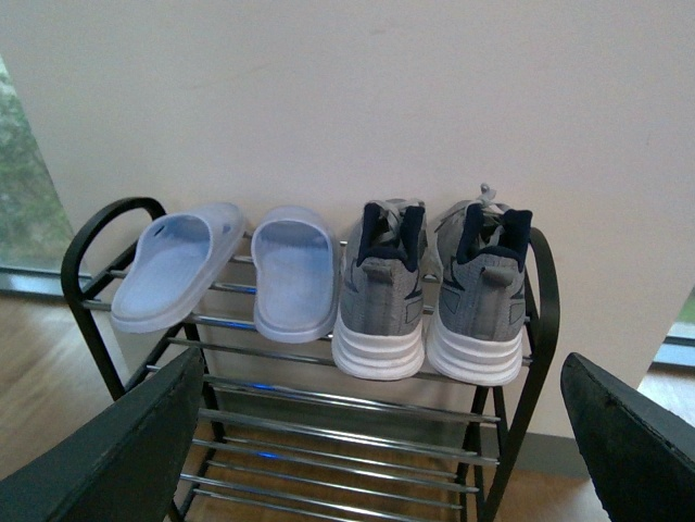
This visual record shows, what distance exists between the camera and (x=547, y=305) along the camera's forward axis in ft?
1.044

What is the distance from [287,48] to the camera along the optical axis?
0.468 meters

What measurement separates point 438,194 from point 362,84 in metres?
0.152

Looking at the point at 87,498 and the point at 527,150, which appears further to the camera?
the point at 527,150

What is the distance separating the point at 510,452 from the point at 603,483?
0.360 m

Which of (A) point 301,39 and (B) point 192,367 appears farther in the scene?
(A) point 301,39

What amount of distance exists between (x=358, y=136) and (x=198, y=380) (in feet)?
1.455

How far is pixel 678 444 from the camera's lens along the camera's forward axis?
0.069 meters

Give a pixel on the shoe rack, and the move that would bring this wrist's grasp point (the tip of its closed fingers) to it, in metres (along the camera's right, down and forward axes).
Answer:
(546,315), offset (0.138, 0.014, 0.215)

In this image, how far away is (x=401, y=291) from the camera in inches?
13.81

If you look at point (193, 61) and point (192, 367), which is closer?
point (192, 367)

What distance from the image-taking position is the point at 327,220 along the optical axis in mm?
554

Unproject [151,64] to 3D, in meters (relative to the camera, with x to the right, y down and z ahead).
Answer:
(-0.229, -0.235, 0.500)

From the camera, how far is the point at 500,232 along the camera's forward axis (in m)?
0.348

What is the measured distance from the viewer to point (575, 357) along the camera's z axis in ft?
0.308

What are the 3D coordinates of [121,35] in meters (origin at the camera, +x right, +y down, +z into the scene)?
(-0.259, -0.263, 0.488)

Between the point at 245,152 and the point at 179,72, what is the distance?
0.379ft

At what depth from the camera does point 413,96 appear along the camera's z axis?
0.471 metres
